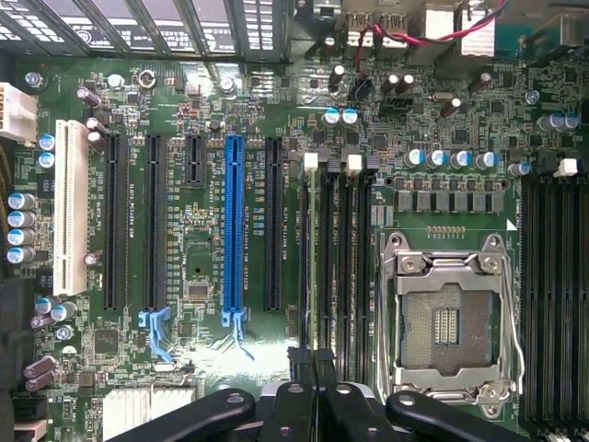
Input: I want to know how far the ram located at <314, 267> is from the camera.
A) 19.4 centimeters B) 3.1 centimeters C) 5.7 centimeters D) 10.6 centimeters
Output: A
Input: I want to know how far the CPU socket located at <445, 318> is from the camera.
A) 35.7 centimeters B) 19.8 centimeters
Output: B
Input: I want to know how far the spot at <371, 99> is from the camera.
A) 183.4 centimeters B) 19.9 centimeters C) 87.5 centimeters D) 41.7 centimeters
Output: B
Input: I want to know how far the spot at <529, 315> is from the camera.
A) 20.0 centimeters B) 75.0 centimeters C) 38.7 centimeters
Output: A
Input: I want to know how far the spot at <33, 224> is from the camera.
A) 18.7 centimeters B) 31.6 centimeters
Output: A
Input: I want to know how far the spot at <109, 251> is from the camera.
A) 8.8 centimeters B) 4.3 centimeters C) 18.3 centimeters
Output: C
